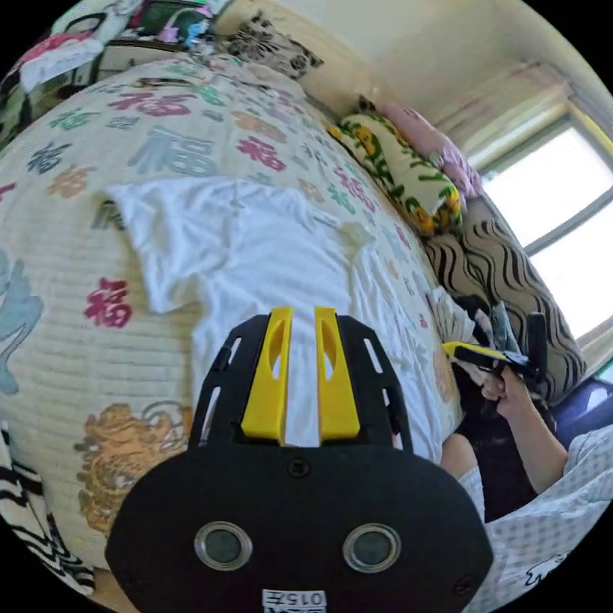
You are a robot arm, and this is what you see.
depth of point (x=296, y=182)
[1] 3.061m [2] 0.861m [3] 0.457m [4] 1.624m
3
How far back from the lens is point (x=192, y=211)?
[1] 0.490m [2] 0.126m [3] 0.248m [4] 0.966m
3
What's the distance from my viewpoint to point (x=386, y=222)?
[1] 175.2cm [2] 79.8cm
2
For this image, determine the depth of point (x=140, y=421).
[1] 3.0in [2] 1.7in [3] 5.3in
3
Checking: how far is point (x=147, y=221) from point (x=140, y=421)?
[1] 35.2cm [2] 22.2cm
2
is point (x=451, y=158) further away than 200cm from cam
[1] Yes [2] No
2
